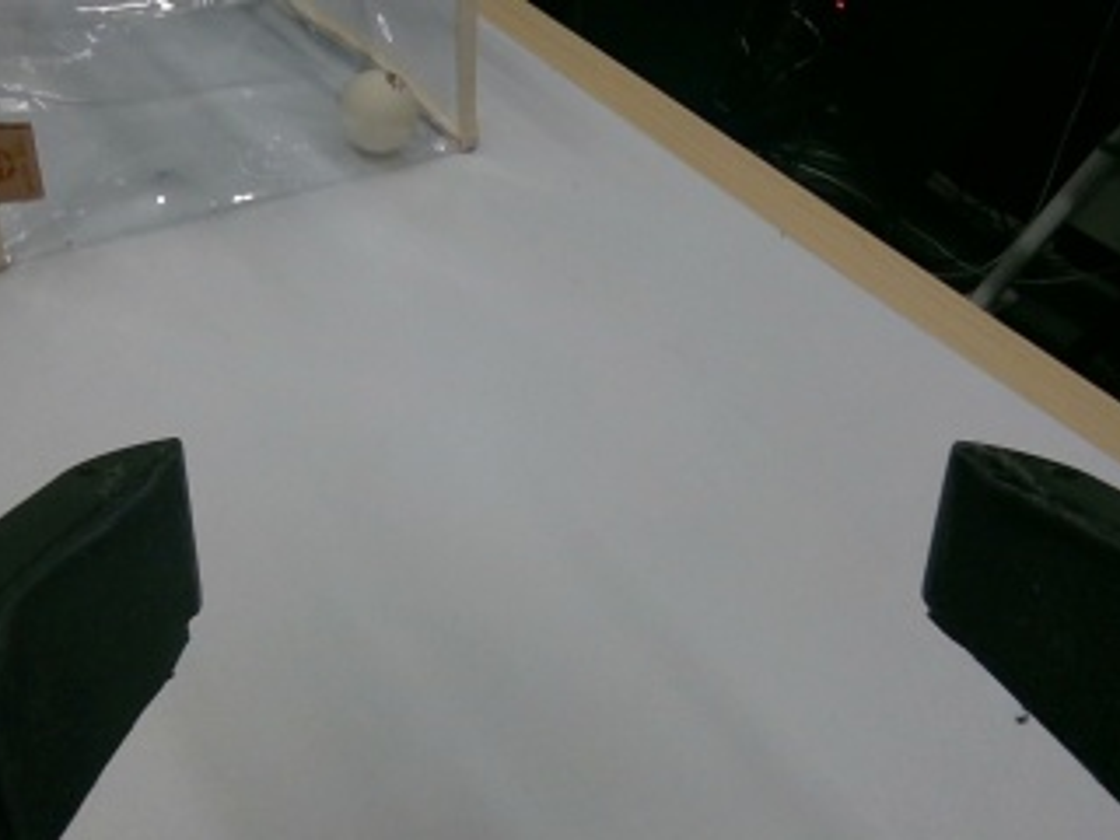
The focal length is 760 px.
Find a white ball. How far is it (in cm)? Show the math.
Position in the image: (379, 110)
Edge pixels: (344, 112), (418, 112)
Apparent size = 418 − 344 = 74 px
Actual size ≈ 3.7 cm
Depth = focal length × actual size / apparent size = 760 × 3.7 / 74 = 38.0 cm
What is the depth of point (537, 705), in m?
0.224
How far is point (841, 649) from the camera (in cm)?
25.5
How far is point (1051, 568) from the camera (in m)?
0.072
